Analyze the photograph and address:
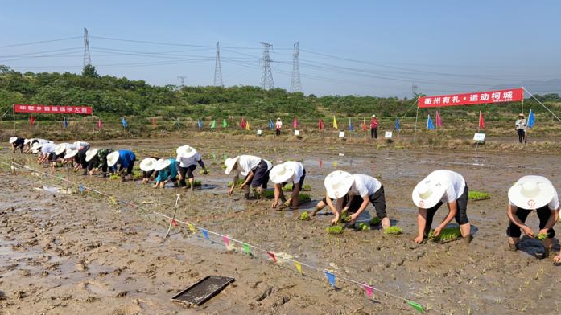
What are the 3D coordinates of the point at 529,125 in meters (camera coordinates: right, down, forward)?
(12.56, -1.61, 21.44)

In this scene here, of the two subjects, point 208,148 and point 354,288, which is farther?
point 208,148

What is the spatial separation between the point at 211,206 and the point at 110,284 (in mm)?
4804

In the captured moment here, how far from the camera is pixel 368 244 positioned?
7379 mm

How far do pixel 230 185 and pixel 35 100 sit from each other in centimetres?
4438

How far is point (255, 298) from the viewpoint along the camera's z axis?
17.5ft

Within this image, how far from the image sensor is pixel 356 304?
16.8ft

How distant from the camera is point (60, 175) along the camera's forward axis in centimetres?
1597

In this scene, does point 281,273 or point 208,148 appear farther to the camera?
point 208,148

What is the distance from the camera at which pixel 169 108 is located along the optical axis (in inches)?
2266

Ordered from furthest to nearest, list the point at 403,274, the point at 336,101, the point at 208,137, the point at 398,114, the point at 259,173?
the point at 336,101, the point at 398,114, the point at 208,137, the point at 259,173, the point at 403,274

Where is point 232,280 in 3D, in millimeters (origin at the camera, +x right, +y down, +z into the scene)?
(-665, 1690, 5838)

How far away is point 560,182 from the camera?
13180 millimetres

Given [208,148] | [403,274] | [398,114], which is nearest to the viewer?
[403,274]

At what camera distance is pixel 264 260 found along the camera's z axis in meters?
6.68

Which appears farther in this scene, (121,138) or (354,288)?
(121,138)

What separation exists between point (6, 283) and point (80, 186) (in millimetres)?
6766

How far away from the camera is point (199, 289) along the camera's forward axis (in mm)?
5529

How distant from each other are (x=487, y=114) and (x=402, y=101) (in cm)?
1452

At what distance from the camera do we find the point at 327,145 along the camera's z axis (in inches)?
1086

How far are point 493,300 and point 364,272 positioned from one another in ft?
5.57

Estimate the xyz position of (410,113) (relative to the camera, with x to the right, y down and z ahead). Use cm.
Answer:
(1664, -560, 5415)

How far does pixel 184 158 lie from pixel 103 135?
83.7 ft
